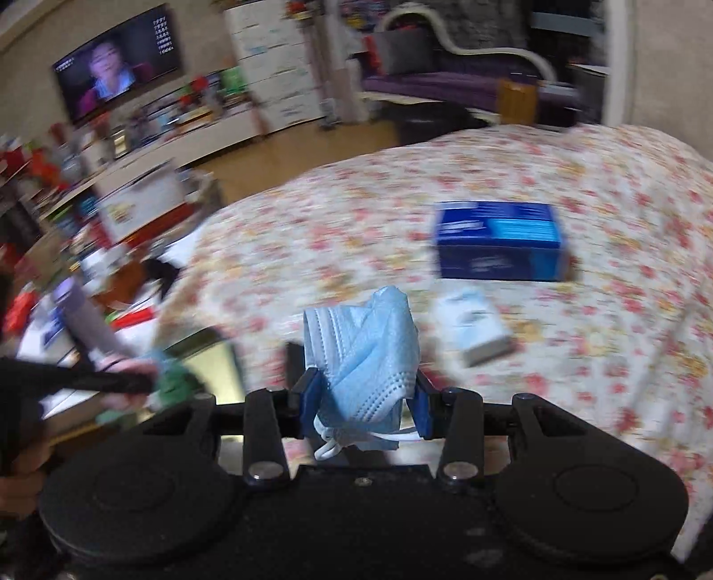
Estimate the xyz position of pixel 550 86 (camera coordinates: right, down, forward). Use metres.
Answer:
(0.881, -0.996, 1.176)

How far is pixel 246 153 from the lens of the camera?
2223 millimetres

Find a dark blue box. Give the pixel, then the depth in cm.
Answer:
(499, 241), 33.0 cm

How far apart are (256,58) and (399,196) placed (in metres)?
2.40

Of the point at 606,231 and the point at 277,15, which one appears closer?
the point at 606,231

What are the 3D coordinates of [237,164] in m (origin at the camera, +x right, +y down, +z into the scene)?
(-0.885, -0.902, 2.060)

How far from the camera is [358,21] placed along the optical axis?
178.0 centimetres

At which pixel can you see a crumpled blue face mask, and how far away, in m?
(366, 357), 0.132 m

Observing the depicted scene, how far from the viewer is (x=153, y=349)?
457 mm

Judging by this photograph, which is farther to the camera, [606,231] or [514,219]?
[606,231]

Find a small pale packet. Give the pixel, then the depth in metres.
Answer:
(477, 330), 0.283 metres

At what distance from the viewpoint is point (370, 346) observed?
0.437 ft

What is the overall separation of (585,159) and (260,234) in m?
0.61

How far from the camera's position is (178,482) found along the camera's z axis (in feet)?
0.15

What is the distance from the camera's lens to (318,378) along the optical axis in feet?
0.42

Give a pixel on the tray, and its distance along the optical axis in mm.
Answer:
(214,357), 455 mm

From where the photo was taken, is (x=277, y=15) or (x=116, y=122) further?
(x=116, y=122)

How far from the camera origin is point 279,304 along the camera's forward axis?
0.41 metres

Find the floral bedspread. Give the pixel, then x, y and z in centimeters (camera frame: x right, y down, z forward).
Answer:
(490,179), at (21.8, -20.3, 52.9)

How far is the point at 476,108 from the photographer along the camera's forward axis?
51.14 inches

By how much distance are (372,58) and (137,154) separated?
1.86 m

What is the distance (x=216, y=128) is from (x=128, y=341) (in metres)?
2.14
